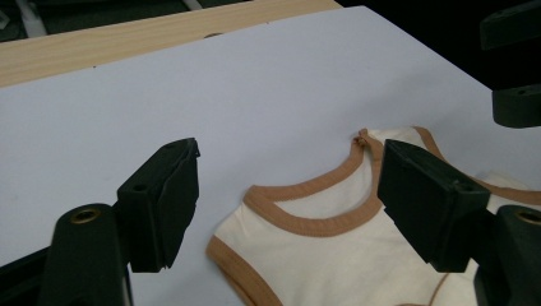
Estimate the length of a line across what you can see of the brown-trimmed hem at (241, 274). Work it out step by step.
Real size ~ 1.5 cm
Opposite edges: (231, 283), (251, 267)
Size in pixels = sqrt((251 - 231)**2 + (283 - 267)**2) = 26 px
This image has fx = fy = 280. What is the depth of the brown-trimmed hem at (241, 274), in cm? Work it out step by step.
Distance = focal length * real size / size in pixels = 280 * 1.5 / 26 = 16.2 cm
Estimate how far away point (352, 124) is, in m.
0.265
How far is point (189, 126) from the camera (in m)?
0.232
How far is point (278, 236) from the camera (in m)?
0.188
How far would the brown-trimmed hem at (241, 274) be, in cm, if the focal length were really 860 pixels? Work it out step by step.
Distance = focal length * real size / size in pixels = 860 * 1.5 / 26 = 49.6 cm
